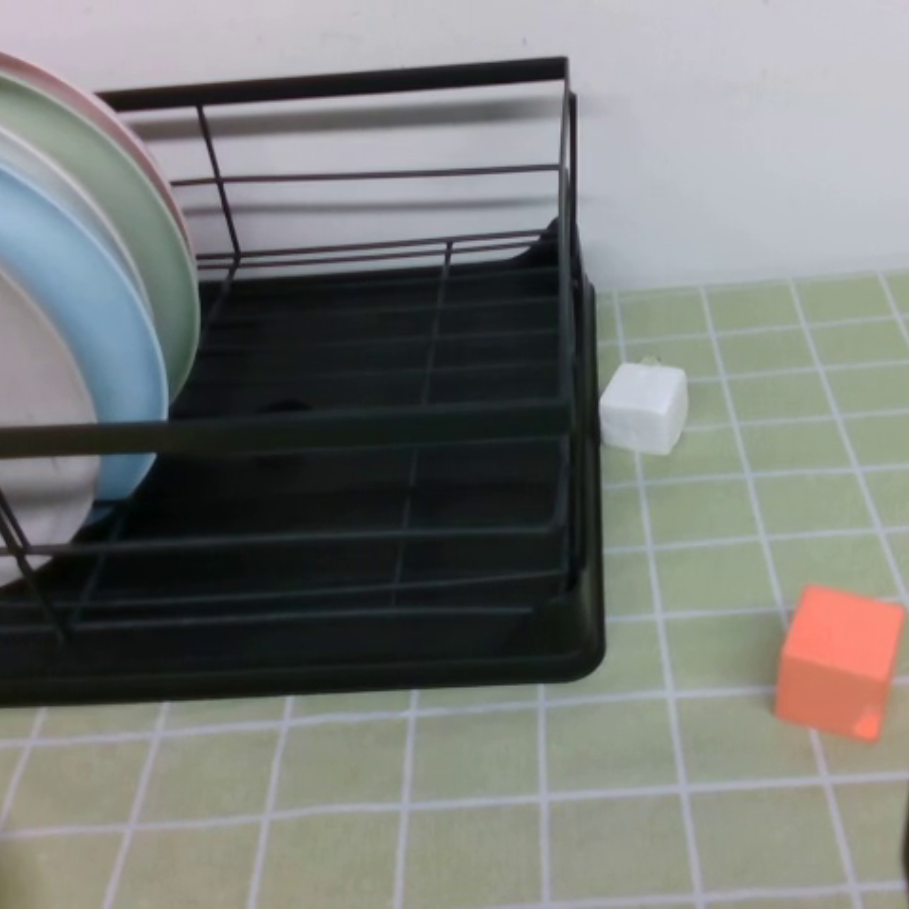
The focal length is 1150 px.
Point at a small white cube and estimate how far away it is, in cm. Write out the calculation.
Pixel: (644, 406)
Edge pixels: (598, 402), (687, 412)
Span in pixels = sqrt((687 - 598)^2 + (412 - 402)^2) = 90 px
Physical span ≈ 4.7 cm
Depth = focal length * physical span / span in pixels = 1150 * 4.7 / 90 = 60.1 cm
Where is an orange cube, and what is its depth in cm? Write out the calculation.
Pixel: (839, 658)
Edge pixels: (820, 730), (854, 594)
Span in pixels = sqrt((854 - 820)^2 + (730 - 594)^2) = 140 px
Physical span ≈ 5.3 cm
Depth = focal length * physical span / span in pixels = 1150 * 5.3 / 140 = 43.5 cm
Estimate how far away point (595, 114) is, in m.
0.660
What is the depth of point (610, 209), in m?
0.698
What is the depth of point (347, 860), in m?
0.413
